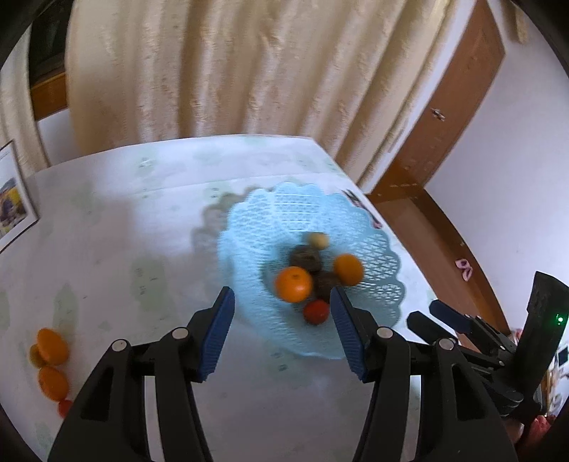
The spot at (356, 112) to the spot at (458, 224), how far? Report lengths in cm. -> 187.9 cm.
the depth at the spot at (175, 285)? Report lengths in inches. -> 8.3 in.
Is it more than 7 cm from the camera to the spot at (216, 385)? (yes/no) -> Yes.
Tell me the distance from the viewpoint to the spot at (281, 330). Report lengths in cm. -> 18.1 cm.
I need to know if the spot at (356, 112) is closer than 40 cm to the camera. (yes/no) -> No.
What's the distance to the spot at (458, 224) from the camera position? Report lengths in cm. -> 173.0 cm.
